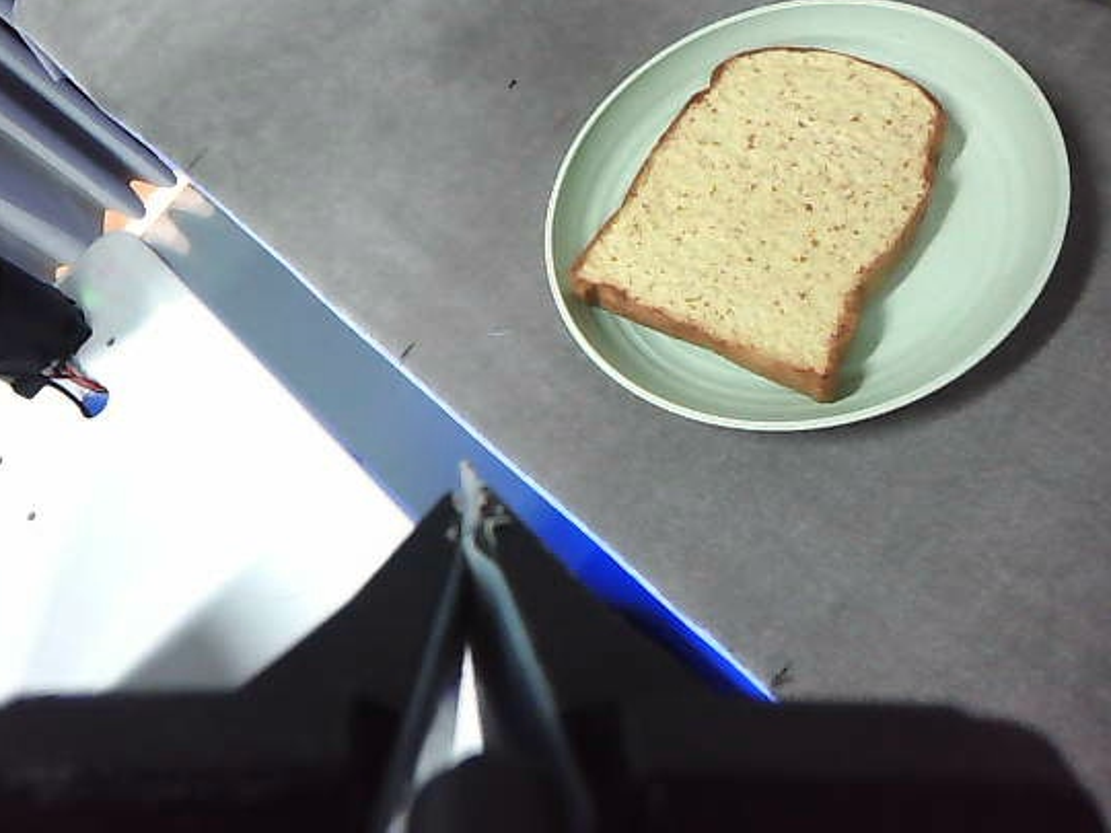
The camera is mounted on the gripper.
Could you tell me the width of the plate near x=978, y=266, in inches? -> ~7.8 inches
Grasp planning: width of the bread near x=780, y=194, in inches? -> ~4.3 inches
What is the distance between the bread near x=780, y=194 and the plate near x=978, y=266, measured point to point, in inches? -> ~3.0 inches
